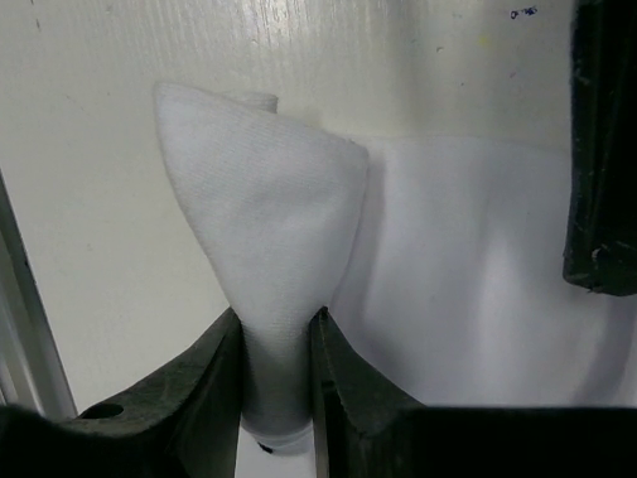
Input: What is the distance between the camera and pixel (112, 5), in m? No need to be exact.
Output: 0.15 m
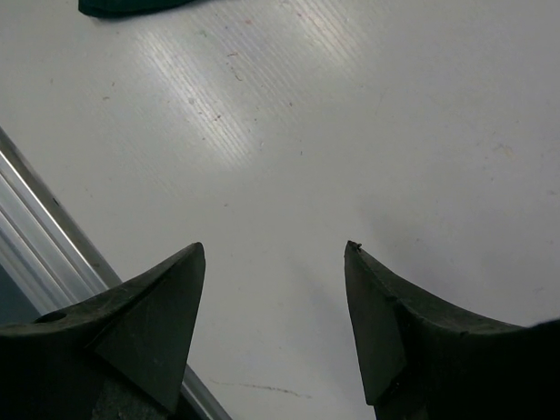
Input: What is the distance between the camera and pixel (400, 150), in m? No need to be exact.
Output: 0.27 m
